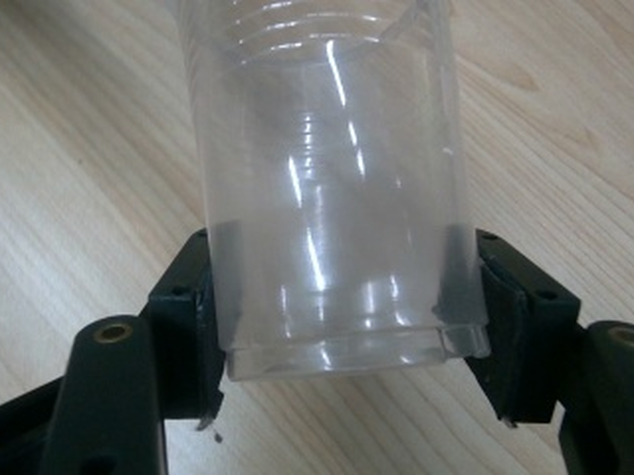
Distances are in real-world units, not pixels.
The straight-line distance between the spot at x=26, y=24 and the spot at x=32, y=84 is 2.8 cm.
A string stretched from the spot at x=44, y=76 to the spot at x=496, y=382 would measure 19.2 cm.
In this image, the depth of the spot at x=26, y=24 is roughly 17.3 cm.
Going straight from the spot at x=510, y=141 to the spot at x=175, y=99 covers 14.3 cm.
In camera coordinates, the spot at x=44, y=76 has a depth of 16.9 cm.
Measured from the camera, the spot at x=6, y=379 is 14.5 cm away.
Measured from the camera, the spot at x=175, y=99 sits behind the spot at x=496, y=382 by 9.4 cm.
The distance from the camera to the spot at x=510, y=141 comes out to 18.9 cm.
